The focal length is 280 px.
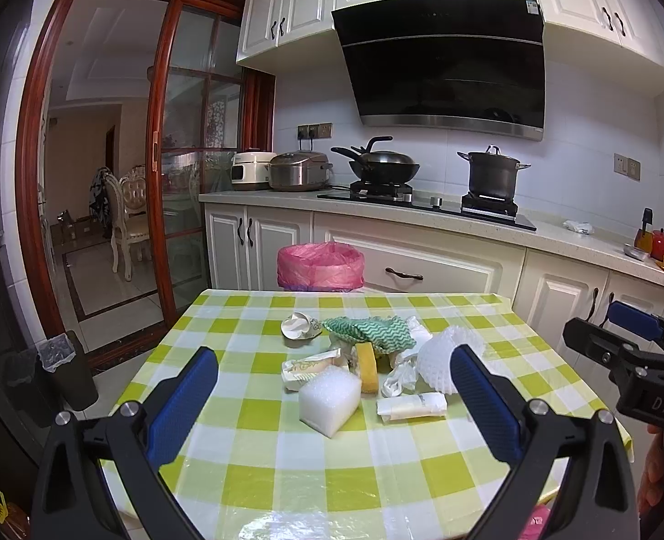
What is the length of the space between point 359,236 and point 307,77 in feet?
4.082

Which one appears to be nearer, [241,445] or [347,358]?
[241,445]

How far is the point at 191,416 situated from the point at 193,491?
0.794 feet

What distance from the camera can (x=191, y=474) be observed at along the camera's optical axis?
226 mm

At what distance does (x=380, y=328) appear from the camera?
1.328 feet

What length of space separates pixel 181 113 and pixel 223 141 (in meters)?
0.368

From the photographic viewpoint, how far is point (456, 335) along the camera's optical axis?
357 millimetres

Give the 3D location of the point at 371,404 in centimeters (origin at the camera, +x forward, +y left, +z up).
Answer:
(35.9, -5.5, -18.8)

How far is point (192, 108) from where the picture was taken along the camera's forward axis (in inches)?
51.52

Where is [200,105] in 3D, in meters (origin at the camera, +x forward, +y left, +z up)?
(1.349, 0.794, 0.990)

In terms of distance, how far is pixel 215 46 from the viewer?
1.241 metres

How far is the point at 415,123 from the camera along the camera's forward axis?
45.87 inches

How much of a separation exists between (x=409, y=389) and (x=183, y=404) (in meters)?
0.359

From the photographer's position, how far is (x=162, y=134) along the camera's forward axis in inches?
47.24

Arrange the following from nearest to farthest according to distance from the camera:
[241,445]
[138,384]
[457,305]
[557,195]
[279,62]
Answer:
[241,445], [138,384], [457,305], [557,195], [279,62]

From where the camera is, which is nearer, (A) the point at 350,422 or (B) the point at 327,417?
(B) the point at 327,417

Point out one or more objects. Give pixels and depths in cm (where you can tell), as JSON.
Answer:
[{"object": "green checked cloth", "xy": [263, 453], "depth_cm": 27.2}, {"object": "white foam block", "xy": [329, 399], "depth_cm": 29.5}, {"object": "yellow sponge", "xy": [368, 367], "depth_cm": 36.6}, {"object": "glass sliding door", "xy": [190, 176]}, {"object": "green zigzag cloth", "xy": [372, 330], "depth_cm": 40.1}, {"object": "small white cup", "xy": [297, 326], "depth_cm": 48.7}]

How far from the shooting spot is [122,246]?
210.9 centimetres
